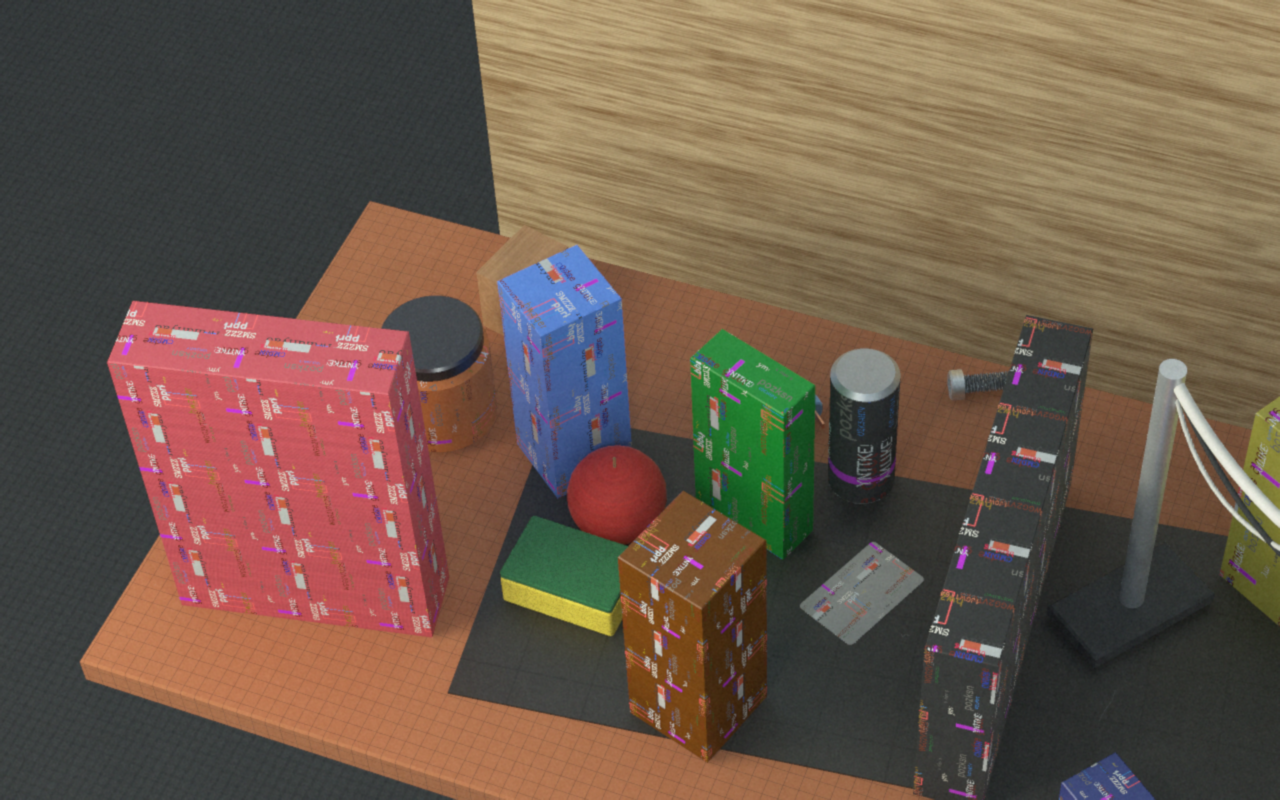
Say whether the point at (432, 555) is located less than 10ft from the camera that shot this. Yes
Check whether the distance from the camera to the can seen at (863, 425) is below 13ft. Yes
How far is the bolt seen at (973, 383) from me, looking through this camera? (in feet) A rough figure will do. 7
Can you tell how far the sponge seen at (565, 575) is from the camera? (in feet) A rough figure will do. 6
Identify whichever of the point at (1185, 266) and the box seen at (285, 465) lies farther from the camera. point at (1185, 266)
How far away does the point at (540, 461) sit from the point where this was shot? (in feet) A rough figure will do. 7
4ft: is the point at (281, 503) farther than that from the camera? Yes
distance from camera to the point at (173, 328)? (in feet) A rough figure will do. 6
